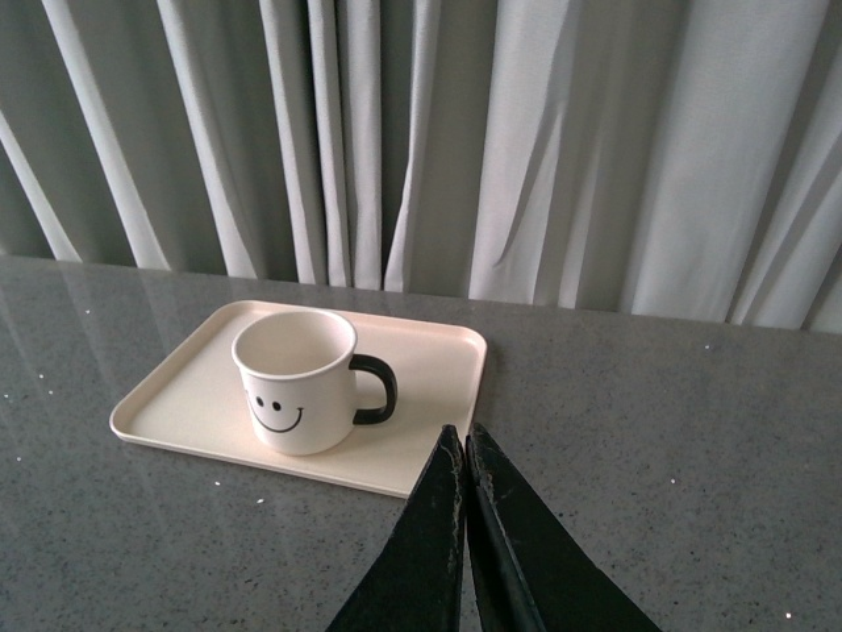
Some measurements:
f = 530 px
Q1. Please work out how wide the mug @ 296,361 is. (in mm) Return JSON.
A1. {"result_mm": 104}

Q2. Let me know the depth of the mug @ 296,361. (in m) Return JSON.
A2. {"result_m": 0.450}

